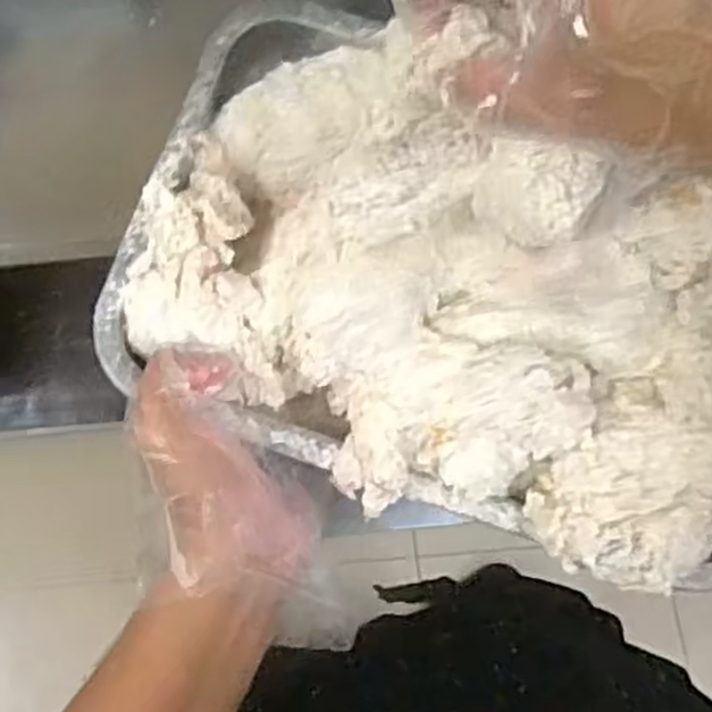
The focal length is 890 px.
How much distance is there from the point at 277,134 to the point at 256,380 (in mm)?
120

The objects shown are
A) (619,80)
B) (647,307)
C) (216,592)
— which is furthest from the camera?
(647,307)

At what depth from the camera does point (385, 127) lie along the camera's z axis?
0.317 meters

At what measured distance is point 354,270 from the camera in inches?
14.99

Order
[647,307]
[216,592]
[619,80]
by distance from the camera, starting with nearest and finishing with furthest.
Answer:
1. [619,80]
2. [216,592]
3. [647,307]

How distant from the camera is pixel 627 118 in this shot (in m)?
0.239

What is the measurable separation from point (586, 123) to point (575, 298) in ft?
0.539

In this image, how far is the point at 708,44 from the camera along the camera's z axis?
8.55 inches

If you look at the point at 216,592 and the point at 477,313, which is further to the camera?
the point at 477,313

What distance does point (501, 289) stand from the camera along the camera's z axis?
0.411 meters

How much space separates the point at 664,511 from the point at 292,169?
22.2 centimetres

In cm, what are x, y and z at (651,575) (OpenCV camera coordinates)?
(11.6, 8.7, 37.6)

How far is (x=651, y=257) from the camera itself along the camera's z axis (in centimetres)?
41.1

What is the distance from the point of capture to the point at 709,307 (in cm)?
39.9

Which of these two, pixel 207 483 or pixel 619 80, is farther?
pixel 207 483

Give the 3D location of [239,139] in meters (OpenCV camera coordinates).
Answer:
(-0.058, -0.107, 0.429)

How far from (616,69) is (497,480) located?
20.1 cm

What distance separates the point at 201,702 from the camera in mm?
366

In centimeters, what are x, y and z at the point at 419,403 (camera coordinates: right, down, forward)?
(2.5, 2.0, 37.9)

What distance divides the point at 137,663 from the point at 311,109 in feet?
0.854

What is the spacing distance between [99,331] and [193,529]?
105 mm

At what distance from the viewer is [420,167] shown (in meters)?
0.345

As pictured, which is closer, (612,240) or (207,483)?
(207,483)
